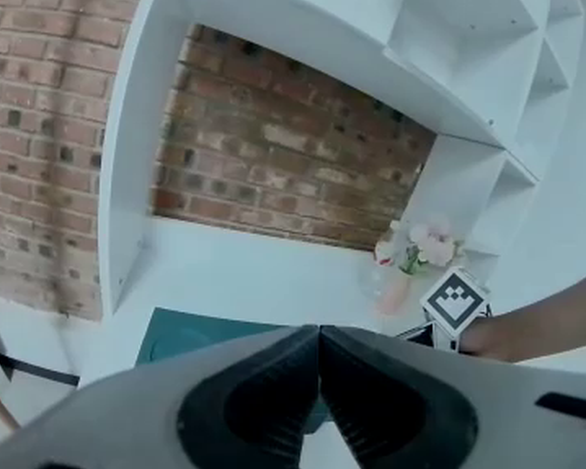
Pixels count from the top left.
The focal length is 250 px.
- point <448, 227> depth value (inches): 19.3
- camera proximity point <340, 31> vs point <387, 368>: point <387, 368>
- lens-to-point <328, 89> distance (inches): 22.1
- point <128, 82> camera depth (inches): 8.9
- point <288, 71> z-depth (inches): 20.4
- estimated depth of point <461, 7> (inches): 14.9
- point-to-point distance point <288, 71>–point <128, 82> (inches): 16.1
